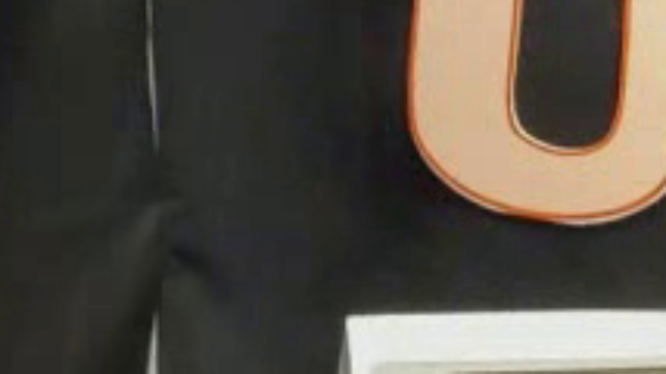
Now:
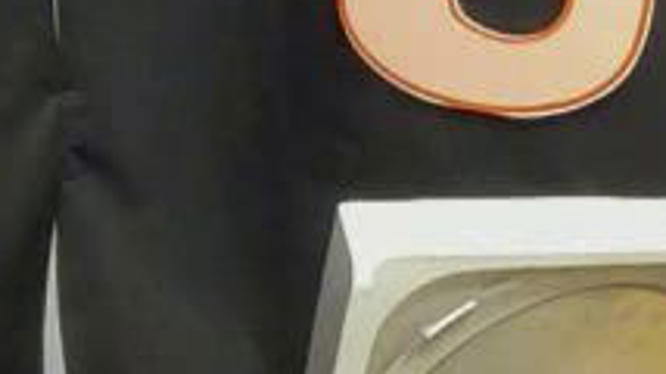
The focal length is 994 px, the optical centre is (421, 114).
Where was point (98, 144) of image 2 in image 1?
[195, 247]
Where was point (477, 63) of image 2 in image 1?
[536, 175]
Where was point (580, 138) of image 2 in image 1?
[631, 242]
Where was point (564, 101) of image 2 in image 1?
[616, 208]
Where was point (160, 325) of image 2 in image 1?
out of view
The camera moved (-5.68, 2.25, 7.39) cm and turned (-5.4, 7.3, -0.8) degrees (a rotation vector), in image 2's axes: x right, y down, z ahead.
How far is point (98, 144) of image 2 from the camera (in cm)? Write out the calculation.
Same point in image 1: (195, 247)
Lens distortion: too large to triangulate
Depth ≈ 91.3 cm
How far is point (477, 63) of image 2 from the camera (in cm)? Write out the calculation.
Same point in image 1: (536, 175)
Lens distortion: too large to triangulate
Depth ≈ 83.3 cm
